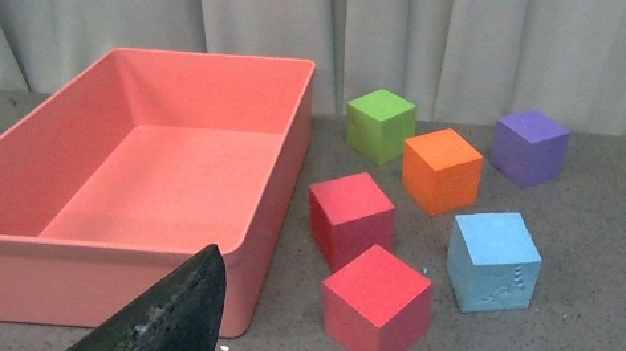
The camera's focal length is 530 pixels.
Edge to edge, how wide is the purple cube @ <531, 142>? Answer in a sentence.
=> Edge to edge, the purple cube @ <531, 142> spans 80 mm.
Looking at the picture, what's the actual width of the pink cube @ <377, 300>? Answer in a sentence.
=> The pink cube @ <377, 300> has a width of 79 mm.
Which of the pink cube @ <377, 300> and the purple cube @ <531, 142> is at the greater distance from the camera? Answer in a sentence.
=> Ranking the pink cube @ <377, 300> and the purple cube @ <531, 142> by depth, the farther comes out as the purple cube.
